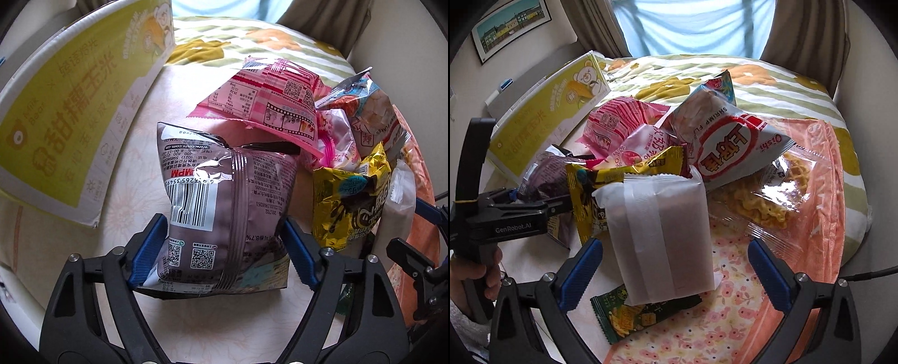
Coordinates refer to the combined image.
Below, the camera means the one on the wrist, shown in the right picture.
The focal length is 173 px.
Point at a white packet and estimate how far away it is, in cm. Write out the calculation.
Location: (663, 238)
Edge pixels: (612, 245), (709, 225)
Size in pixels = √((709 − 612)² + (245 − 225)²) = 99 px
Actual size ≈ 6.1 cm
Distance = focal length × actual size / size in pixels = 173 × 6.1 / 99 = 10.7 cm
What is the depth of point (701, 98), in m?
0.134
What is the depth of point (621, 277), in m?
0.149
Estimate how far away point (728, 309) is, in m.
0.114
